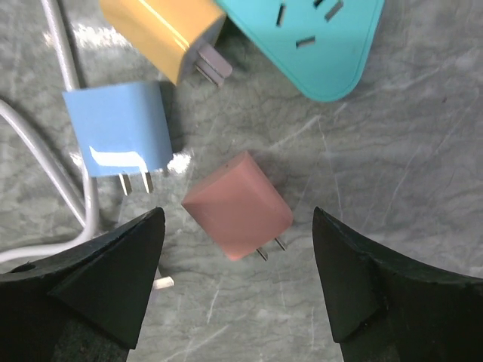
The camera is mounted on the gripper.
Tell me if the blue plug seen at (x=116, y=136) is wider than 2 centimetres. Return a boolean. true
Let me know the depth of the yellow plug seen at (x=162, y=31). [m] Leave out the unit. 0.106
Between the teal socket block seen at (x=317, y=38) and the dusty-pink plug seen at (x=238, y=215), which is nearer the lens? teal socket block
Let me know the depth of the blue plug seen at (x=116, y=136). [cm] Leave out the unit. 13.8
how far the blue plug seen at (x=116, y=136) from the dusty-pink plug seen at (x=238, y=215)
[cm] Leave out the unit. 6.9
